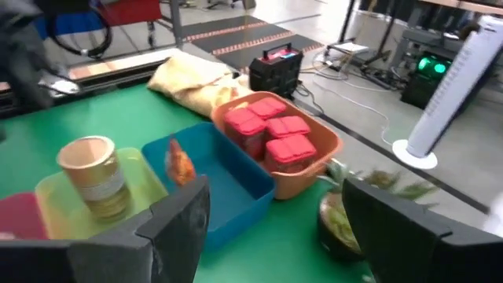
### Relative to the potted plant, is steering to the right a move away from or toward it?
toward

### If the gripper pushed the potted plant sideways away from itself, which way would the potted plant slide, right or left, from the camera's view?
right

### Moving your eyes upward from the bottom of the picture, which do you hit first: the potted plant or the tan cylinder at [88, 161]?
the potted plant

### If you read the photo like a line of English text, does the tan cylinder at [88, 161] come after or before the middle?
before

